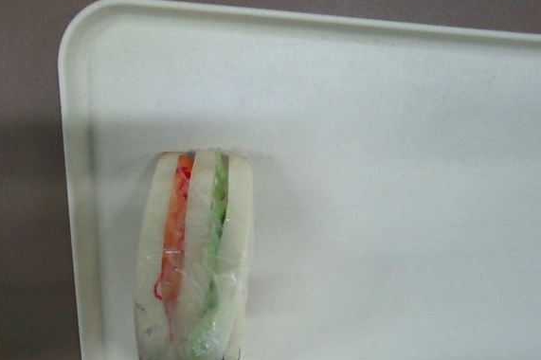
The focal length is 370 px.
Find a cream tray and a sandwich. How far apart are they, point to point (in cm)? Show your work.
Cream tray: at (389, 174), depth ≈ 22.1 cm
Sandwich: at (192, 269), depth ≈ 13.9 cm
Gap in the image plane ≈ 11.7 cm
Depth gap = 22.1 - 13.9 = 8.2 cm
Total distance = √(gap in the image plane² + depth gap²) = √(11.7² + 8.2²) = 14.3 cm
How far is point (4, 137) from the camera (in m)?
0.203
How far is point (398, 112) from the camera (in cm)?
21.0
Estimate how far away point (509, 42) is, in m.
0.201
